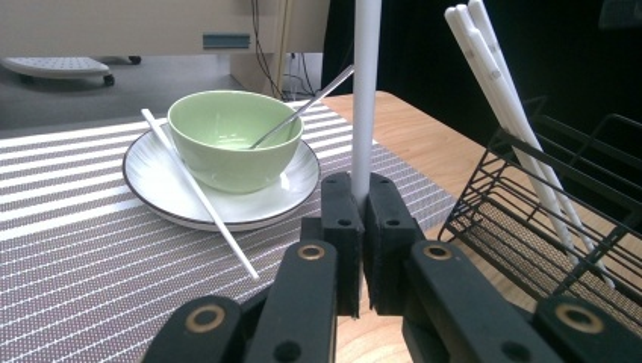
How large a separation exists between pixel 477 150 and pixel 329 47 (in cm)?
112.7

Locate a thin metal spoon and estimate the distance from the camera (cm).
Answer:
(299,112), 32.5 cm

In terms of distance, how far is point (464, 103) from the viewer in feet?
3.730

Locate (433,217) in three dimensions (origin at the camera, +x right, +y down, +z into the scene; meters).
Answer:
(0.121, 0.038, 0.355)

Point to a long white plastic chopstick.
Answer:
(364, 91)

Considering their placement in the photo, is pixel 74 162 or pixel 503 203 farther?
pixel 503 203

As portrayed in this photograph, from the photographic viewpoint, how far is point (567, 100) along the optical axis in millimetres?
763

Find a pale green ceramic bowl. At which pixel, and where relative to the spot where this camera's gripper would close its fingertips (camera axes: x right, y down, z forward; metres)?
(233, 138), offset (-0.104, -0.054, 0.240)

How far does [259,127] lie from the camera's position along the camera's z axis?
0.354 meters

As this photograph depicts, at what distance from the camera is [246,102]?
35.0 cm

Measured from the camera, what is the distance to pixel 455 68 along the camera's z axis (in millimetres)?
1137

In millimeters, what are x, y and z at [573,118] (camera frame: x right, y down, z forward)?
(586, -147, 759)

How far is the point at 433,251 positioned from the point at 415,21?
4.486ft

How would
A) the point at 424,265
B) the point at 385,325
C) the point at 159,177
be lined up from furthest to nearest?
the point at 159,177, the point at 385,325, the point at 424,265

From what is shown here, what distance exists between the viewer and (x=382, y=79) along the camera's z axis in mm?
1456

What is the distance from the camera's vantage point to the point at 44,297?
213 millimetres

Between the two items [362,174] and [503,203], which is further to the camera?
[503,203]

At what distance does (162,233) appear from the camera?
0.271m

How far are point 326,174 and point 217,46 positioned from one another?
125.0cm

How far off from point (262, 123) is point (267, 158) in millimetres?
95

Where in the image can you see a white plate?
(147,176)
